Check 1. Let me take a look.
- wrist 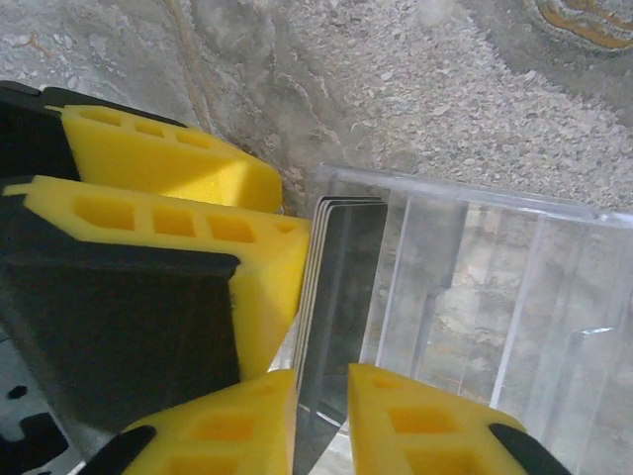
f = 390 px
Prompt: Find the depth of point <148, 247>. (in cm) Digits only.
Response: 6.3

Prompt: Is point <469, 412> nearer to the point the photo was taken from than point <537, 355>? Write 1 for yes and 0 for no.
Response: 1

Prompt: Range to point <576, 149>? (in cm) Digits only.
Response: 12.7

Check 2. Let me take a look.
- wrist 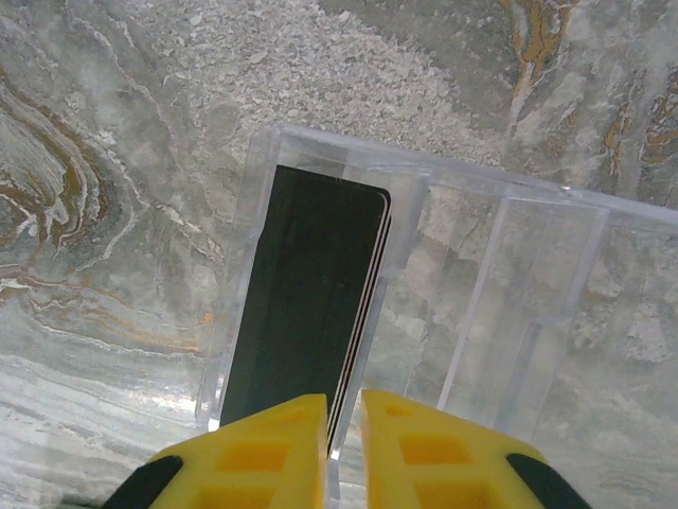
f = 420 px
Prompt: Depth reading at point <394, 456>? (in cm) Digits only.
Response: 6.4

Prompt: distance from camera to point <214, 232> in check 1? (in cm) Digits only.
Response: 8.1

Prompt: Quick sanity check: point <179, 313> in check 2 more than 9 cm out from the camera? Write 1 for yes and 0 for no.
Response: 1

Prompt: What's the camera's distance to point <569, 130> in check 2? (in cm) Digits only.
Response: 12.8

